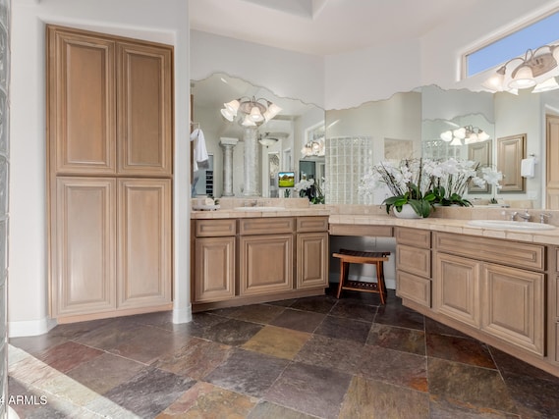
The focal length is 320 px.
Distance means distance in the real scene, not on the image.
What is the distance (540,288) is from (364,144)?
212 centimetres

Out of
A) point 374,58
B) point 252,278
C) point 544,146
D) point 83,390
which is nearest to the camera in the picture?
point 83,390

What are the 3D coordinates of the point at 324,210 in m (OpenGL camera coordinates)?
(0.45, -0.01, -3.14)

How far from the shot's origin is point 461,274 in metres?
2.19

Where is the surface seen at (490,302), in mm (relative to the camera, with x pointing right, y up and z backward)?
(1339, -591, -1978)

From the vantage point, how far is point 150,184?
8.53 ft

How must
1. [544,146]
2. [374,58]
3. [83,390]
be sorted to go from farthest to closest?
[374,58] → [544,146] → [83,390]

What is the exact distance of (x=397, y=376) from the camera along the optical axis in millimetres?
1710

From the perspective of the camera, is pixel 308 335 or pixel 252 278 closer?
pixel 308 335

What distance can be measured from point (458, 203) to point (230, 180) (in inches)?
86.6

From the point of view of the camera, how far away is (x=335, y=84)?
11.8 feet

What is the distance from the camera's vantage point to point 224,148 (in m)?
3.26

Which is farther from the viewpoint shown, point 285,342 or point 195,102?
point 195,102

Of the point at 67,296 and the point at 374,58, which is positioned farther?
the point at 374,58

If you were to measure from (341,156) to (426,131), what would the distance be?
89cm

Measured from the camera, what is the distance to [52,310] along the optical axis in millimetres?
2405

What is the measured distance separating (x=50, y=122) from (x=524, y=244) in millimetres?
3209

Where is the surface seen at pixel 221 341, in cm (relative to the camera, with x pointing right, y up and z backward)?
(-39, -89, -217)

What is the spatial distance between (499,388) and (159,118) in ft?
9.32

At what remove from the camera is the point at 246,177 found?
3.35 metres

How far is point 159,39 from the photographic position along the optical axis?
2.57m

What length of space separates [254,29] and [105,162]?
6.05ft

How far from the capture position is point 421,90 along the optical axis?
3.16m
